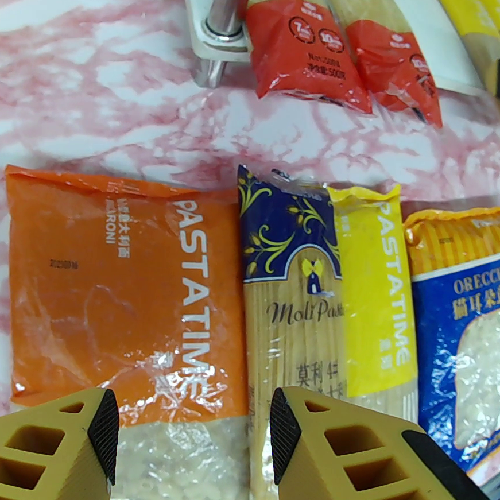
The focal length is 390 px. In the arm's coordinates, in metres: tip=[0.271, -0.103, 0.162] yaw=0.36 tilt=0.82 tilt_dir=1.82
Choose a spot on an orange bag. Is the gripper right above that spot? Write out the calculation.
Orange bag: pixel (125, 271)
Where the gripper would land: (148, 368)
Error right in the image ≈ -0.012 m
Error up in the image ≈ 0.053 m
Image right, in the arm's axes = (cos(yaw), sin(yaw)) = (cos(0.36), sin(0.36)) = (0.936, 0.352)
Image up, in the arm's axes = (-sin(yaw), cos(yaw)) = (-0.352, 0.936)
Move = error right · image right + error up · image up = -0.012 · (0.936, 0.352) + 0.053 · (-0.352, 0.936) = (-0.030, 0.045) m
Target = tip + move = (0.271, -0.103) + (-0.030, 0.045) = (0.241, -0.058) m
Length of the move = √((-0.030)² + 0.045²) = 0.054 m
Lined up (within 0.02 m)? 0.054 ≥ 0.02, so no
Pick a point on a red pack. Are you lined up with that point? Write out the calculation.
Red pack: pixel (390, 61)
Where the gripper would land: (148, 368)
Error right in the image ≈ 0.152 m
Error up in the image ≈ 0.180 m
Image right, in the arm's axes = (cos(yaw), sin(yaw)) = (cos(0.36), sin(0.36)) = (0.936, 0.352)
Image up, in the arm's axes = (-sin(yaw), cos(yaw)) = (-0.352, 0.936)
Move = error right · image right + error up · image up = 0.152 · (0.936, 0.352) + 0.180 · (-0.352, 0.936) = (0.079, 0.222) m
Target = tip + move = (0.271, -0.103) + (0.079, 0.222) = (0.350, 0.119) m
Length of the move = √(0.079² + 0.222²) = 0.236 m
Lined up (within 0.02 m)? 0.236 ≥ 0.02, so no
